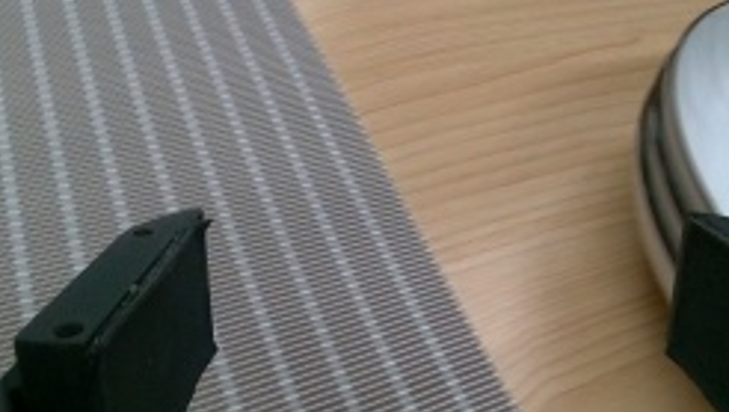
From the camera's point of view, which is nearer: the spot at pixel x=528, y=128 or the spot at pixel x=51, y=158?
The spot at pixel x=51, y=158
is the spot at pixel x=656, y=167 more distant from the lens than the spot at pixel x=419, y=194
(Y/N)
N
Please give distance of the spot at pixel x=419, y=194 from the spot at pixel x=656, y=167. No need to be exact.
0.07 meters
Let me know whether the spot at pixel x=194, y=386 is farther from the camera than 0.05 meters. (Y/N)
Y
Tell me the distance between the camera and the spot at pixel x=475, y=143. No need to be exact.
0.21 meters
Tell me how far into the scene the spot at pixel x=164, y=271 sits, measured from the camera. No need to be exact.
0.08 meters
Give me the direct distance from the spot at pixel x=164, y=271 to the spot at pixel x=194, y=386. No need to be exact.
0.02 meters
